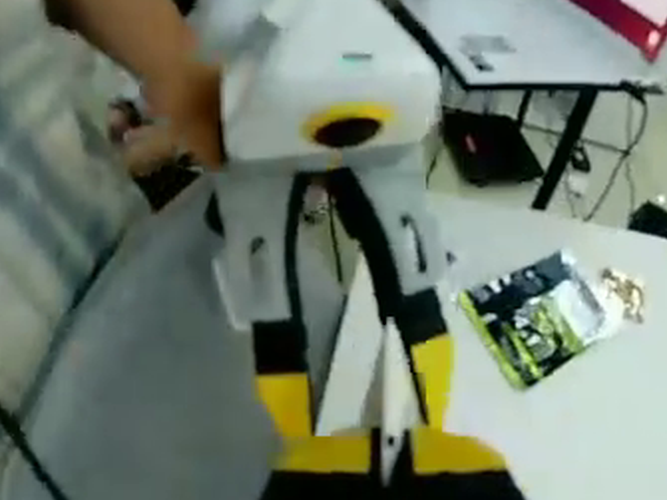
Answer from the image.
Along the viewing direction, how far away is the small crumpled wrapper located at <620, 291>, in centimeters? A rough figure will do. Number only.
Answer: 39
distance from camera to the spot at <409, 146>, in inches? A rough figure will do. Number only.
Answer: 7
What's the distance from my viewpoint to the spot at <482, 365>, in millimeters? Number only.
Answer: 350
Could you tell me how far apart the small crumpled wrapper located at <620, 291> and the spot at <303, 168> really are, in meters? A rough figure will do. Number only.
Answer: 0.41
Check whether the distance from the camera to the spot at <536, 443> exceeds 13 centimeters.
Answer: yes
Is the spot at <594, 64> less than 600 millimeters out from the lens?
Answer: yes
